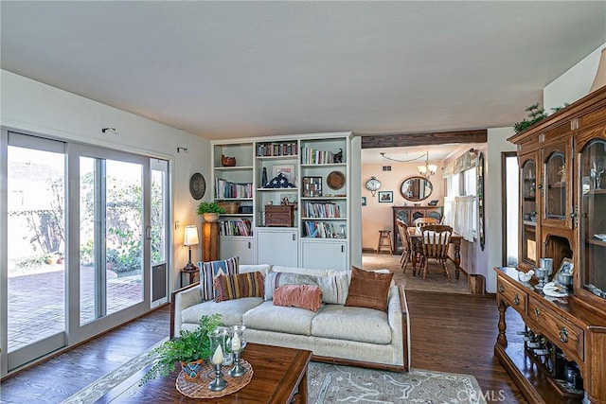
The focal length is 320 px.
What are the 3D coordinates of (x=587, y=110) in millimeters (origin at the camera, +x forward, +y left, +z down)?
(1807, -1601, -517)

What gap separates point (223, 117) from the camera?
4.01m

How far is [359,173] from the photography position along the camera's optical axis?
16.9ft

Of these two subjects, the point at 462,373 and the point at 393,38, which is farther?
the point at 462,373

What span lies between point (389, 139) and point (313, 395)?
3873 millimetres

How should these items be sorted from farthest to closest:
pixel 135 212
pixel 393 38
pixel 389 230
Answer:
pixel 389 230
pixel 135 212
pixel 393 38

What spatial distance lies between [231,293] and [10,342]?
185cm

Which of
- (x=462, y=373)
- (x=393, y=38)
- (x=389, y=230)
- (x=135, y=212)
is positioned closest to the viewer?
(x=393, y=38)

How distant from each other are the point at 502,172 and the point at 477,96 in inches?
80.0

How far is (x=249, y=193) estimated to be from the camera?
547 centimetres

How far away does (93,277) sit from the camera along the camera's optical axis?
3514mm

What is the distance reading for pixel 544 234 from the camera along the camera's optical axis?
2369 millimetres

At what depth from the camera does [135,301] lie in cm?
405

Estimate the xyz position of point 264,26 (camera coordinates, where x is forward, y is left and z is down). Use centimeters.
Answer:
(191, 23, -105)

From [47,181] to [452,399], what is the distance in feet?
12.9

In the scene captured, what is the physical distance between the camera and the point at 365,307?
9.88 ft

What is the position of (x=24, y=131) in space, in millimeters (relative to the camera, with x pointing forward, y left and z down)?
(2742, 2382, -607)

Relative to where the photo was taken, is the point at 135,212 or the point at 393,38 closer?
the point at 393,38

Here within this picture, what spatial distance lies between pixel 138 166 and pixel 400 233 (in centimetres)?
593

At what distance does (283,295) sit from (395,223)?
21.1 feet

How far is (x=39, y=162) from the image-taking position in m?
2.97

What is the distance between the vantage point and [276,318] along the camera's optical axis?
287cm

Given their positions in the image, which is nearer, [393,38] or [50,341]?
[393,38]
